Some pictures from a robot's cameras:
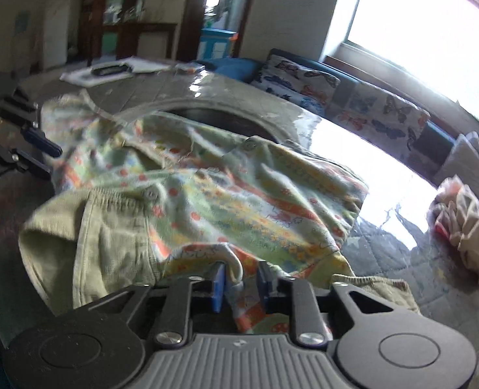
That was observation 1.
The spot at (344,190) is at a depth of 11.5 inches.
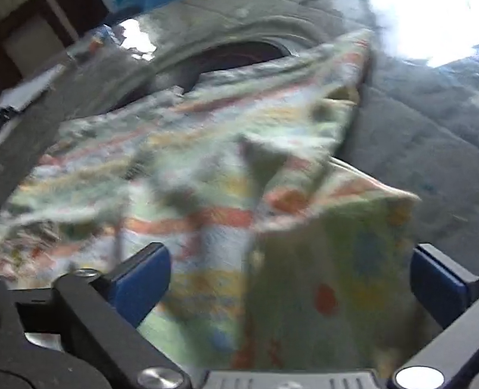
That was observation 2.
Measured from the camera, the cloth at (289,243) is 6.5 inches away.
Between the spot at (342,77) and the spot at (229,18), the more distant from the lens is the spot at (229,18).
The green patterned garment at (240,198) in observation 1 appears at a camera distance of 9.7 inches.
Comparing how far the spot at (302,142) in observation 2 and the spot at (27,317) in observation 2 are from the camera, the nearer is the spot at (27,317) in observation 2.
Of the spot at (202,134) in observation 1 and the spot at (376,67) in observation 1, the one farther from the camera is the spot at (376,67) in observation 1.
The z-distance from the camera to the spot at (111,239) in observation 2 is 10.5 inches.
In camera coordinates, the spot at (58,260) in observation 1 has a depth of 5.7 inches.
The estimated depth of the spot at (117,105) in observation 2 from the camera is 17.5 inches.
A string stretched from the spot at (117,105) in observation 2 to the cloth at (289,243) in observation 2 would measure 13.1 inches.
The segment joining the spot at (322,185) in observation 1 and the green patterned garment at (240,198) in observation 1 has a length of 4.5 inches.
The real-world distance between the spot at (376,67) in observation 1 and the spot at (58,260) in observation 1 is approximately 103.9 inches.
